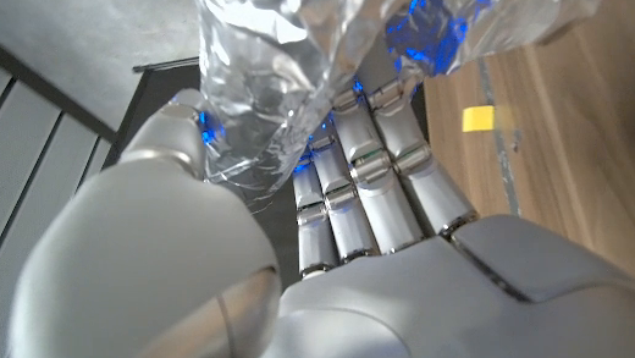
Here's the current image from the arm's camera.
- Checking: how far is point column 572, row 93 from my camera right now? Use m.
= 0.21
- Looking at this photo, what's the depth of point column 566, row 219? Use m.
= 0.21
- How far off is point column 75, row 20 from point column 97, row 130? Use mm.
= 660
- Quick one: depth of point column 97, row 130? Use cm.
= 143
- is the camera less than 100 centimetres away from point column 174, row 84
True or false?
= true
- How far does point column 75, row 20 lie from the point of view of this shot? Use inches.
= 37
